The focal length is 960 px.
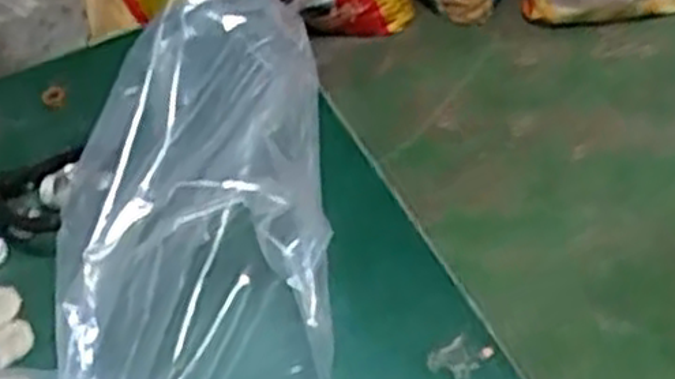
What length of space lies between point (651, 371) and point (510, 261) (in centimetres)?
29.1

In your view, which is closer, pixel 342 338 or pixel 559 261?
pixel 342 338

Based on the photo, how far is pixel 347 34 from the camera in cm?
212.5

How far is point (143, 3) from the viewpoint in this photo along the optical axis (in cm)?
186.3

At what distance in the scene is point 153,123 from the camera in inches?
31.08

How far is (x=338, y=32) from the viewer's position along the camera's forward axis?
6.979 ft

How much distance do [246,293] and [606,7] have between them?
1.575 metres

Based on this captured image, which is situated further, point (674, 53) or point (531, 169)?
point (674, 53)

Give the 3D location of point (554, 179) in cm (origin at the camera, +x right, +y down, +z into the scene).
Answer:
(40.1, -1.9, 176.6)

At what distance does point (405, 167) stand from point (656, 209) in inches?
18.12

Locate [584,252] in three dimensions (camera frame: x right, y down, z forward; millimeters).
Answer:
(421, 108, 1620)

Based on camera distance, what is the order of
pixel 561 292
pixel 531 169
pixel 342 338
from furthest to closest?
pixel 531 169
pixel 561 292
pixel 342 338

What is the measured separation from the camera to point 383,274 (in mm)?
719

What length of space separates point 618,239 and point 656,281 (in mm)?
97

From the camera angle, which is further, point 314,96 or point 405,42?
point 405,42

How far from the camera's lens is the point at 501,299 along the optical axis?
156.8 centimetres

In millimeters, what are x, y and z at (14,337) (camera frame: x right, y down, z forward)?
(-238, 109, 719)

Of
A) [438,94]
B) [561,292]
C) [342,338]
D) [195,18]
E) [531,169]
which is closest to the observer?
[342,338]

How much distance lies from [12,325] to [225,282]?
16.7cm

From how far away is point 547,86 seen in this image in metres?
1.991

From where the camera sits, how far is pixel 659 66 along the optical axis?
201.6 centimetres

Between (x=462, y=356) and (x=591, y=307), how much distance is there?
96.5 centimetres

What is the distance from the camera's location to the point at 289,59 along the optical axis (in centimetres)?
79.5
